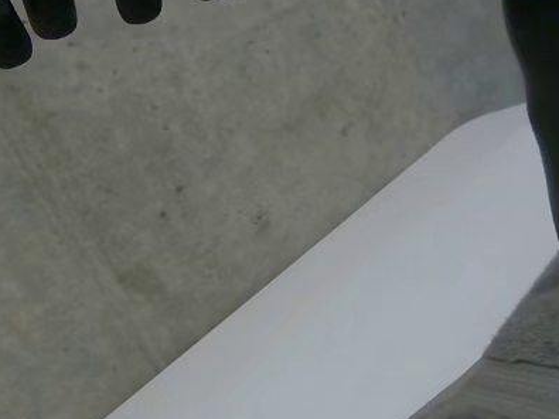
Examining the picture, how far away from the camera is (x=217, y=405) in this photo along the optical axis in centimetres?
49.9

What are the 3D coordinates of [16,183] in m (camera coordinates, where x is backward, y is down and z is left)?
(-0.580, -0.029, 0.287)

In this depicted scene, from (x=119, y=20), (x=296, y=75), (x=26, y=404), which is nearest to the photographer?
(x=26, y=404)

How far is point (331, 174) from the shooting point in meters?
0.818

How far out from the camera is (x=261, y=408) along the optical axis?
460 millimetres

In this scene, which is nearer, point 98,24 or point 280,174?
point 98,24

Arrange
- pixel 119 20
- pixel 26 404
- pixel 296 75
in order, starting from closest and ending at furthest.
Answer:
pixel 26 404, pixel 119 20, pixel 296 75

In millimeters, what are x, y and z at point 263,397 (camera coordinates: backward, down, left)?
(-475, 160, 14)

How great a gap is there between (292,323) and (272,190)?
0.228 metres

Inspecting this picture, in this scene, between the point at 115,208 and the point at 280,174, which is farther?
the point at 280,174

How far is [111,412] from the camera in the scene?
60.8cm

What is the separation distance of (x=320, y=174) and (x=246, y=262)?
0.176m

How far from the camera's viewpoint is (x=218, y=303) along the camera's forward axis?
2.285 ft

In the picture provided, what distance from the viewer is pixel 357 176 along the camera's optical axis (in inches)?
33.20

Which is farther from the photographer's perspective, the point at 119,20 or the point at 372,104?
the point at 372,104

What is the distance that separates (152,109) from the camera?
0.676m

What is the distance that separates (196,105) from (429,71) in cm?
44.4

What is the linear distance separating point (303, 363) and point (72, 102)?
0.389 m

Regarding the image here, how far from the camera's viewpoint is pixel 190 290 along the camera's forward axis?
67.8 cm

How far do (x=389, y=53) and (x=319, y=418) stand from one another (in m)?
0.659

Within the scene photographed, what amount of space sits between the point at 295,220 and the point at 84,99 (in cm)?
32.1

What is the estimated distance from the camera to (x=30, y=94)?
1.961ft

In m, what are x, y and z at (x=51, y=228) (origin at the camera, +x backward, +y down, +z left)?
(-0.595, 0.021, 0.253)
